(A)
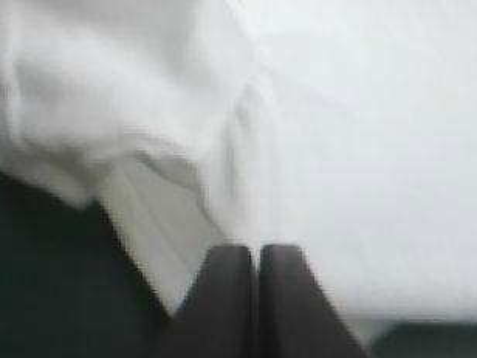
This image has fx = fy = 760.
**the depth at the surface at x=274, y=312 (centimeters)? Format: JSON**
{"answer_cm": 9.7}

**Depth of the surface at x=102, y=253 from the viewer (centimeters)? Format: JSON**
{"answer_cm": 21.6}

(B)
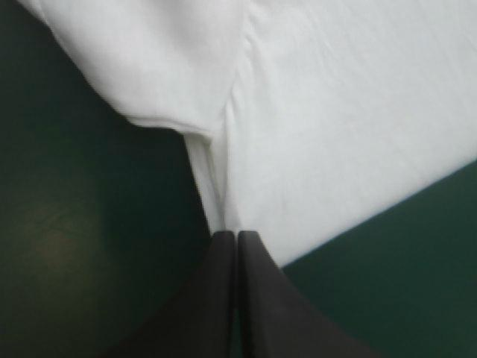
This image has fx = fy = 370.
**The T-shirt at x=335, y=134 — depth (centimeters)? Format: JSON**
{"answer_cm": 14.4}

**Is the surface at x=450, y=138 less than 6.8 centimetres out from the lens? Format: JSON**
{"answer": false}

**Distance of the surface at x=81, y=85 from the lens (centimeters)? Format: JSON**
{"answer_cm": 13.7}

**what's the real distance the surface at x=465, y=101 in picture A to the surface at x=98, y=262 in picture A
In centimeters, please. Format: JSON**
{"answer_cm": 12.0}

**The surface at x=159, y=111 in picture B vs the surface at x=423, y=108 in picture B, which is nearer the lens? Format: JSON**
{"answer": "surface at x=159, y=111 in picture B"}

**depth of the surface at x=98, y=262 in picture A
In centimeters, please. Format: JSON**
{"answer_cm": 21.5}

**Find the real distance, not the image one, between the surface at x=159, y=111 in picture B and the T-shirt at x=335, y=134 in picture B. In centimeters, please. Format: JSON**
{"answer_cm": 6.9}

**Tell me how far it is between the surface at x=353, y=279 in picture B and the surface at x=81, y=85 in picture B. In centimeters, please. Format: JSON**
{"answer_cm": 13.2}

